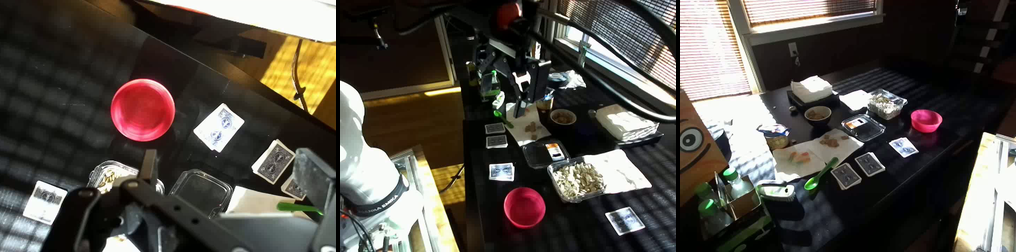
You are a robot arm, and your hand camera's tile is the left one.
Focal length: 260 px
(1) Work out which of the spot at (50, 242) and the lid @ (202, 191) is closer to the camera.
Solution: the spot at (50, 242)
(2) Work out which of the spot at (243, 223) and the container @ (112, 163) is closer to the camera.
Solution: the spot at (243, 223)
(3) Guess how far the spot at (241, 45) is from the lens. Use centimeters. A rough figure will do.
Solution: 114cm
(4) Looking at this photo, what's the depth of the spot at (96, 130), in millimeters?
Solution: 547mm
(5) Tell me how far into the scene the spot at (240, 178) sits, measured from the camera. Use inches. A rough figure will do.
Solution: 23in
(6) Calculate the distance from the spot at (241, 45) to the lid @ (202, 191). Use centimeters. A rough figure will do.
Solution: 80cm
